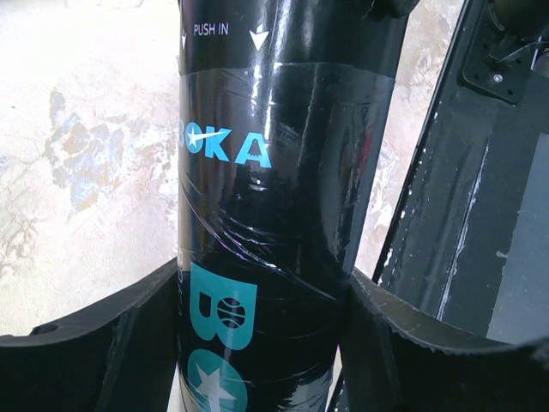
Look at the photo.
[request] Along the viewing direction, how far away is the spot at pixel column 307, row 378? Answer in cm.
[reply] 10.4
[request] Along the viewing direction, how far away is the spot at pixel column 234, row 190? Answer in cm.
[reply] 8.4
[request] Along the viewing direction, how far away is the spot at pixel column 153, row 136? Answer in cm.
[reply] 30.7
